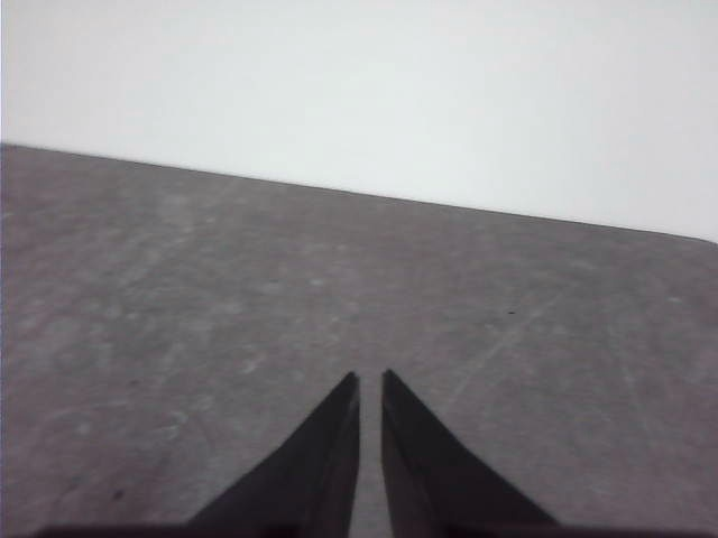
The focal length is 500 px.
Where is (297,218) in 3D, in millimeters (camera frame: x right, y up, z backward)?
(-86, 61, -616)

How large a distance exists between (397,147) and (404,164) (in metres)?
0.025

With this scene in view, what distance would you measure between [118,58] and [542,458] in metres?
0.666

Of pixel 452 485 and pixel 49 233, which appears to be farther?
pixel 49 233

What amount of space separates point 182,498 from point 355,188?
1.700 feet

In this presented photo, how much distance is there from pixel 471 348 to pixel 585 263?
0.265 meters

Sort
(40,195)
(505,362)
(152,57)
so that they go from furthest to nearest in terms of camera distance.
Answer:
(152,57) > (40,195) > (505,362)

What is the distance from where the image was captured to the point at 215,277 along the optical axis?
466mm

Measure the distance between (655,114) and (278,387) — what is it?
59.2 centimetres

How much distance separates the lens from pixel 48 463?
270 millimetres

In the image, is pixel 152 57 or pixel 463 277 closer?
pixel 463 277

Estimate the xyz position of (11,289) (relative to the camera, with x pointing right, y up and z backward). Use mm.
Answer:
(-286, -18, -407)

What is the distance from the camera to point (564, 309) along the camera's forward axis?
0.499 m

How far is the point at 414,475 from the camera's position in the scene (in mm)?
79

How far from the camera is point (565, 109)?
0.651 metres

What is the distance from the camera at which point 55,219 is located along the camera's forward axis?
20.74 inches

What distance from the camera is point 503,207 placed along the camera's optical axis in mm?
723

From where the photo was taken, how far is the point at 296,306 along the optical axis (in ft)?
1.449

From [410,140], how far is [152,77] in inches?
13.61

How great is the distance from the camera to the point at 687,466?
0.331 metres

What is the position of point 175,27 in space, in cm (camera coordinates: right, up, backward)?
(-23.8, 29.7, -62.9)

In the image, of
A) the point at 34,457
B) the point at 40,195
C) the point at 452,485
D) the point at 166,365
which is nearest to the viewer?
the point at 452,485

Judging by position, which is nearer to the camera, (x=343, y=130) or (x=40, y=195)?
(x=40, y=195)
